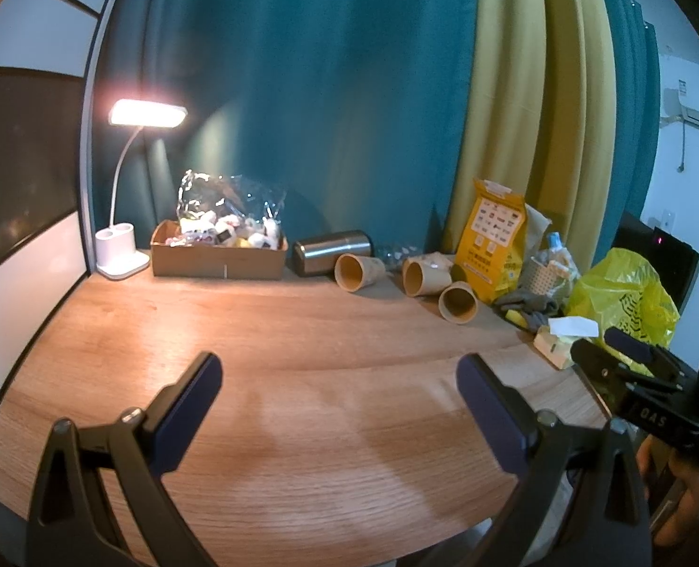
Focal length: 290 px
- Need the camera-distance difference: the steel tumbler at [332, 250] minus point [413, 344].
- 127 millimeters.
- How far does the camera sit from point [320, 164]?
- 568 millimeters.
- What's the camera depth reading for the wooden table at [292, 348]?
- 379 millimeters.
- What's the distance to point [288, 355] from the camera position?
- 365 millimeters.
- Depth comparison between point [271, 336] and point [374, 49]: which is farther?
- Point [374, 49].
